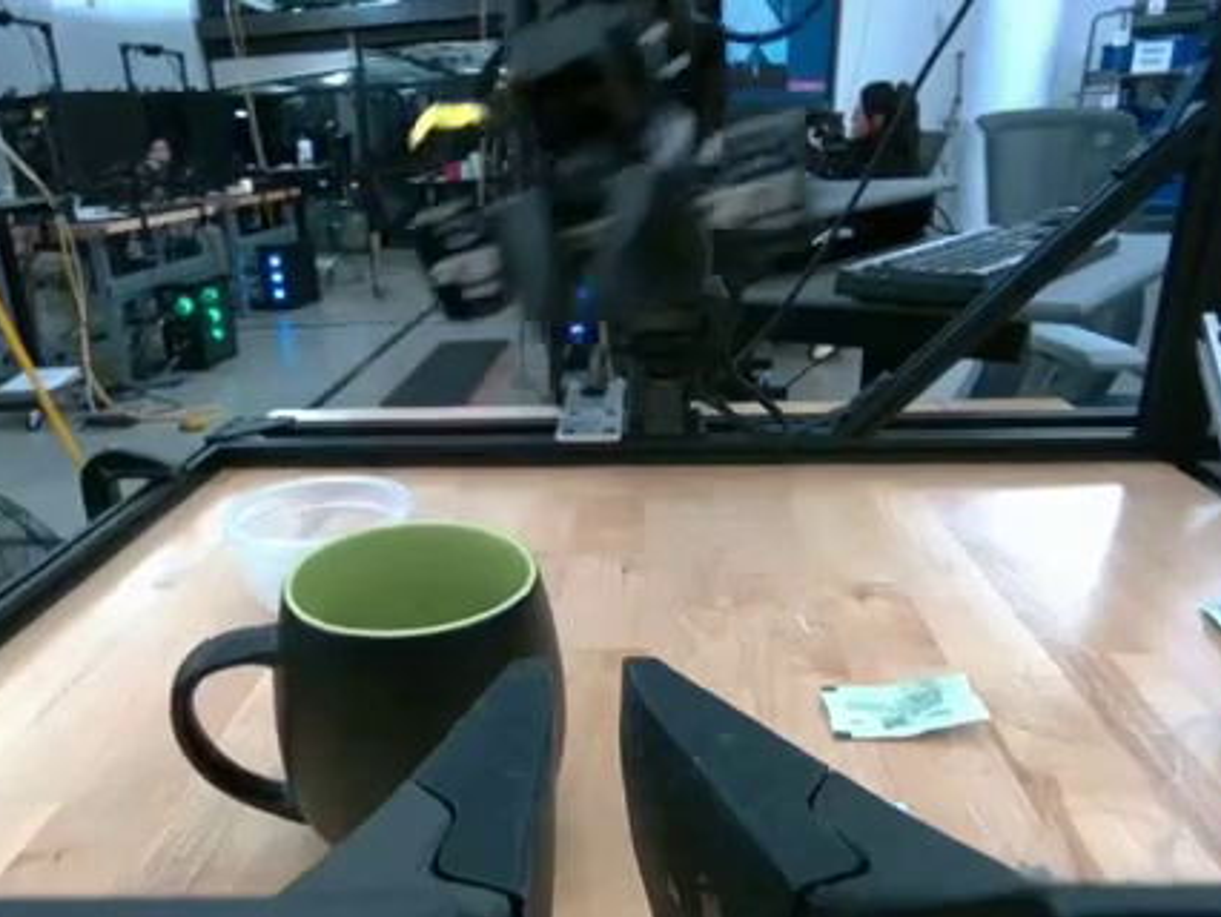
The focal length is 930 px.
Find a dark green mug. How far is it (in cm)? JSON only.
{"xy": [448, 631], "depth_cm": 27.5}
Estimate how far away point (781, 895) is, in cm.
6.1
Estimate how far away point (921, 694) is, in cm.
40.4
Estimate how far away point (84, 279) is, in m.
4.334
